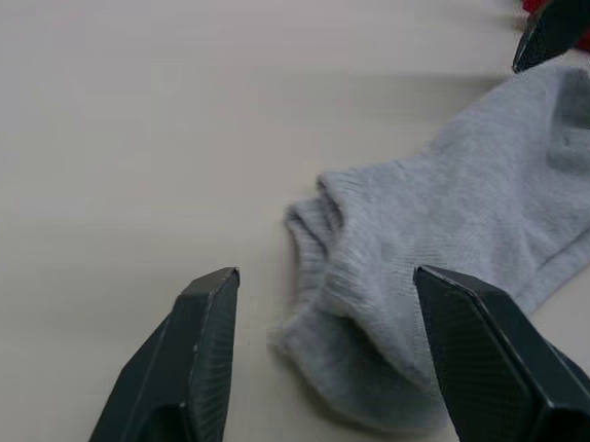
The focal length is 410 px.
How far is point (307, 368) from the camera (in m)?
0.100
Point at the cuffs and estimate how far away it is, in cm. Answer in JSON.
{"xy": [364, 299], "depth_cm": 9.1}
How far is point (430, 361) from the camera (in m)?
0.090
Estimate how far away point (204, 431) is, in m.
0.062
